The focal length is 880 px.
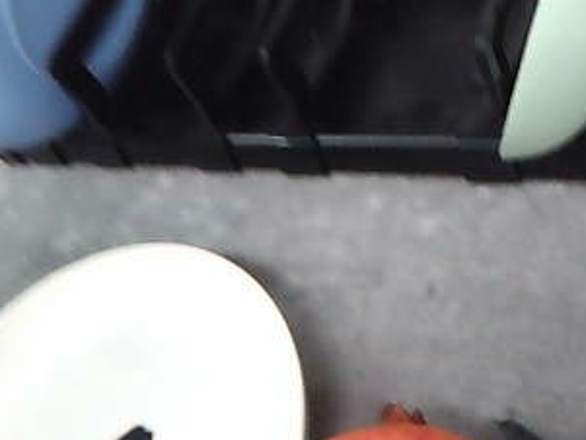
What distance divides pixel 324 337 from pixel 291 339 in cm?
2.4

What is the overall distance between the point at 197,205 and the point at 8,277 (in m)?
0.115

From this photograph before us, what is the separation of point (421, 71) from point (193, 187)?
12.7 centimetres

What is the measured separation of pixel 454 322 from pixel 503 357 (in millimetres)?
25

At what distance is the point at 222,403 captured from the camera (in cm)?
35.9

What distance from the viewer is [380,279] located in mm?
361

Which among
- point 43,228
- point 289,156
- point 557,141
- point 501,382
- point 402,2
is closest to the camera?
point 557,141

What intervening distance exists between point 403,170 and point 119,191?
16.6 cm

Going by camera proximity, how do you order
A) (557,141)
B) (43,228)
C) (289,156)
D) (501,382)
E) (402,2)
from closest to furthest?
(557,141) < (501,382) < (289,156) < (402,2) < (43,228)

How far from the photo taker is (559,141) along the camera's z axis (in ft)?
0.918

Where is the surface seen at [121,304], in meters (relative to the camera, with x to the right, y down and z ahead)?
(-0.079, 0.039, 0.407)

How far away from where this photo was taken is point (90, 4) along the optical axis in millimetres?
440

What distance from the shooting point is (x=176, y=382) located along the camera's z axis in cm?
37.8

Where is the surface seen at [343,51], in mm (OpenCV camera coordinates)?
(24, -80, 421)

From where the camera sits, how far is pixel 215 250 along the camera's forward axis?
414 millimetres

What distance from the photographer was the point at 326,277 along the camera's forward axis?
37.5 cm

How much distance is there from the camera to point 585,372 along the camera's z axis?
0.299m

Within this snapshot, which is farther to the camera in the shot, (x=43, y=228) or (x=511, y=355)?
(x=43, y=228)

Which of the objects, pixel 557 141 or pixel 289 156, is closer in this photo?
pixel 557 141

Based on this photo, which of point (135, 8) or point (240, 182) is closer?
point (240, 182)

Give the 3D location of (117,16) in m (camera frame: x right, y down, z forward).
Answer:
(-0.092, -0.107, 0.472)

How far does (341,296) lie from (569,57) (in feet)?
0.527

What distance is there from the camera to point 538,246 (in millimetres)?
335
